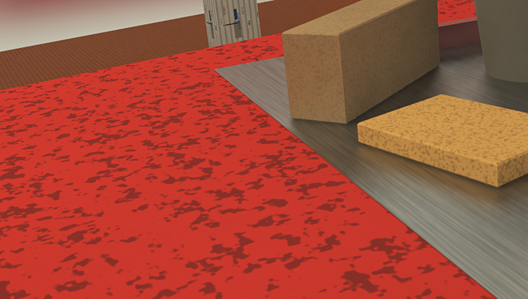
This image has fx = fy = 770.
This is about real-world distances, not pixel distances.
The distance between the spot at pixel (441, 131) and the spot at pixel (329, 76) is 2.8 in.
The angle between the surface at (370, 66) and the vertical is 0 deg.
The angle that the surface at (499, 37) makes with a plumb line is 8 deg.
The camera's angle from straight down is 70 deg.
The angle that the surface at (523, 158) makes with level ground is 89 deg.
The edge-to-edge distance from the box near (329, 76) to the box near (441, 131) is 1.0 in.
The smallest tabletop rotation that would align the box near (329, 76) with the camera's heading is 38 deg.
